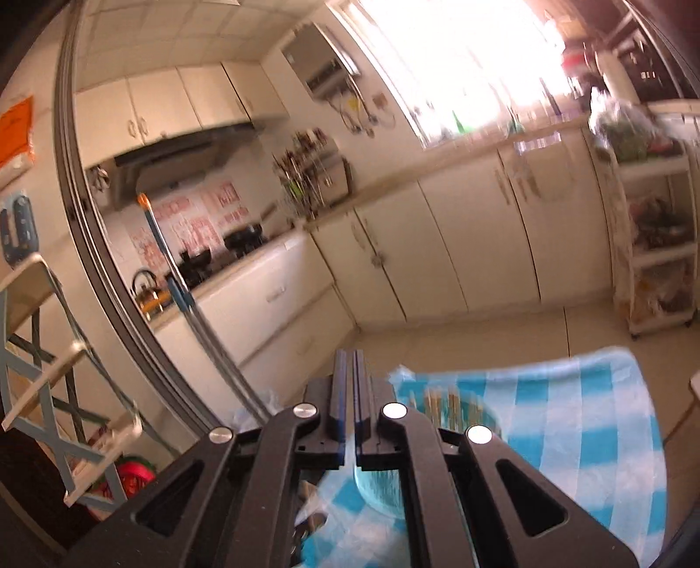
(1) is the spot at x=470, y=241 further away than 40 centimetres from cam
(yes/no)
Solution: yes
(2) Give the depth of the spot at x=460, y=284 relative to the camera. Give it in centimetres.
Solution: 118.4 centimetres.
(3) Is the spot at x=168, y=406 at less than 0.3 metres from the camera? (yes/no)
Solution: no
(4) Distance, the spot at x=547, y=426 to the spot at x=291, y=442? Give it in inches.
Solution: Roughly 14.7 inches.
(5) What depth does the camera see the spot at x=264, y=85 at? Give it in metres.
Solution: I'd estimate 1.570 metres.
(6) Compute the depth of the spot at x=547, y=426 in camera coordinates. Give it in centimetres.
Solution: 25.9 centimetres from the camera.
